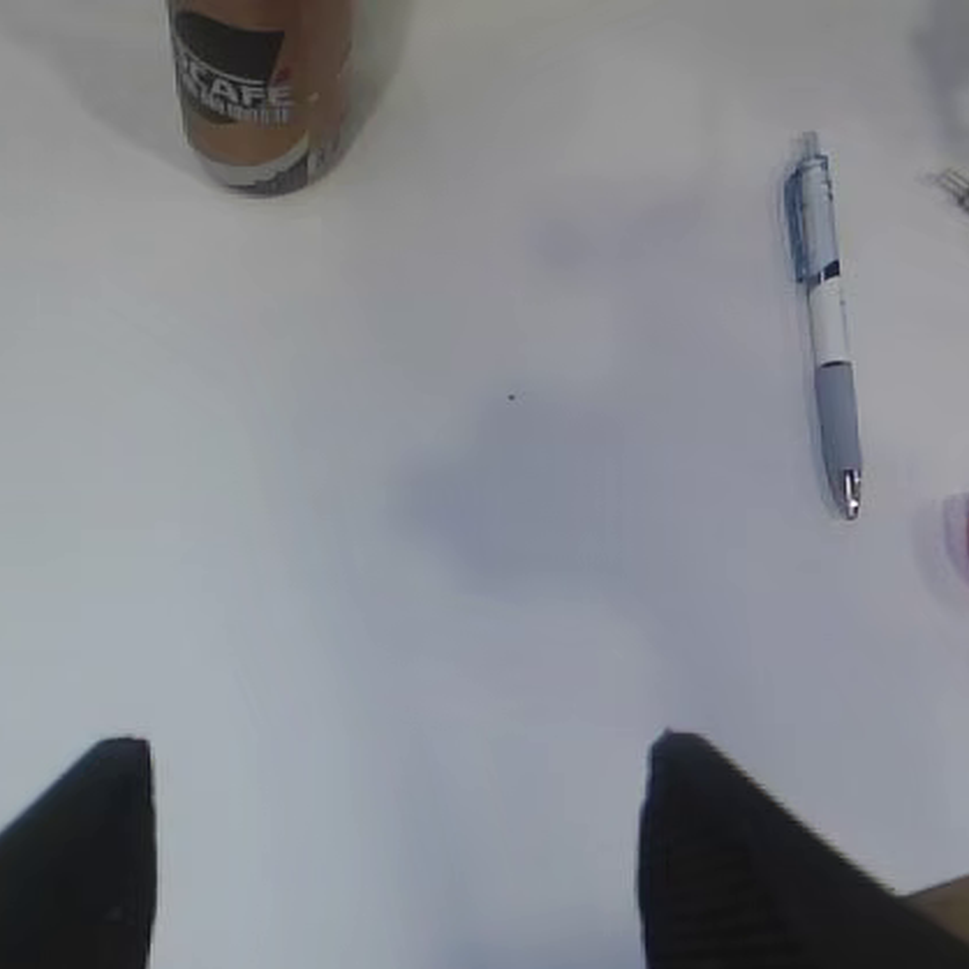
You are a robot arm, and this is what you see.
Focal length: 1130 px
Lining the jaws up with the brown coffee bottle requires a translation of 4 cm to the left and 8 cm up.
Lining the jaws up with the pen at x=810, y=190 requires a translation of 15 cm to the right and 3 cm up.
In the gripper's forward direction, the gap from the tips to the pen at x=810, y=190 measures 34 cm.
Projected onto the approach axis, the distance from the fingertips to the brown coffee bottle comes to 26 cm.
